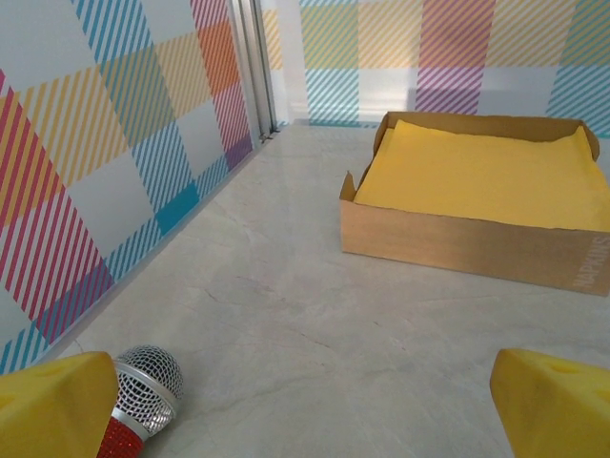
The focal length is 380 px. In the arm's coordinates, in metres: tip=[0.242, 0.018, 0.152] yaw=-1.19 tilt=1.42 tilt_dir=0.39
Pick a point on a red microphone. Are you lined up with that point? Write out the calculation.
Red microphone: pixel (143, 391)
Spot straight below the gripper: below the image
Gap right in the image ≈ -0.093 m
Gap up in the image ≈ 0.061 m
Image right, in the arm's axes = (cos(yaw), sin(yaw)) = (cos(-1.19), sin(-1.19)) = (0.372, -0.928)
Image up, in the arm's axes = (-sin(yaw), cos(yaw)) = (0.928, 0.372)
Move = gap right × image right + gap up × image up = -0.093 × (0.372, -0.928) + 0.061 × (0.928, 0.372) = (0.022, 0.109) m
New position = tip + move = (0.242, 0.018) + (0.022, 0.109) = (0.264, 0.127) m
Distance to move = √(0.022² + 0.109²) = 0.111 m
Lined up (within 0.02 m)? 0.111 ≥ 0.02, so no
